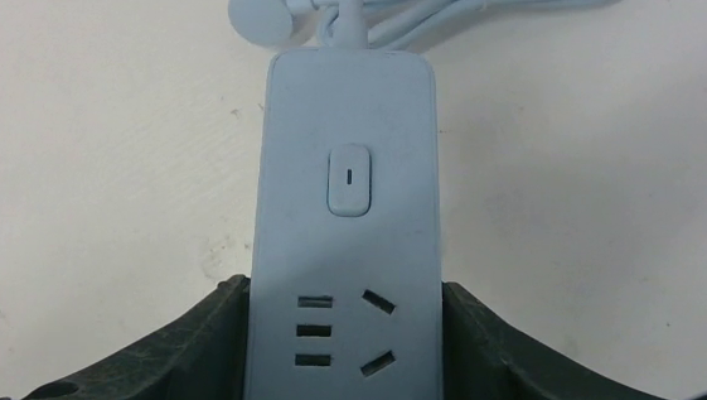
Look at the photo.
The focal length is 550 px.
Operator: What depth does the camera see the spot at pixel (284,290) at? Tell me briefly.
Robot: The spot at pixel (284,290) lies at roughly 12.5 centimeters from the camera.
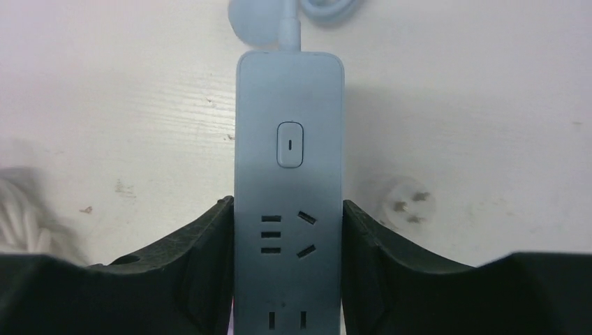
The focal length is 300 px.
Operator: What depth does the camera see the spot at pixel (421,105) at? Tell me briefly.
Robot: The spot at pixel (421,105) lies at roughly 22.2 centimeters from the camera.
